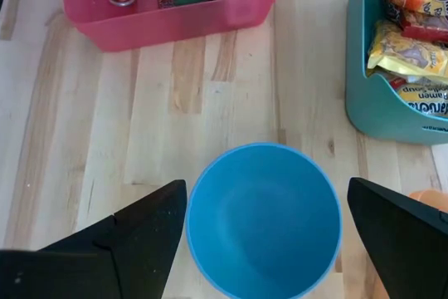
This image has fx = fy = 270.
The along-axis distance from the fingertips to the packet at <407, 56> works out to 23.3 centimeters.
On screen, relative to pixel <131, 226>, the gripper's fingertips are higher.
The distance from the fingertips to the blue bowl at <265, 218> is 21.8 centimeters.
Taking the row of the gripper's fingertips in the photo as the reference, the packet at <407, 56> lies above it.
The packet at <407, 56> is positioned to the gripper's right.
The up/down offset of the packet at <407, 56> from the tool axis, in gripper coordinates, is 4.5 centimeters up.
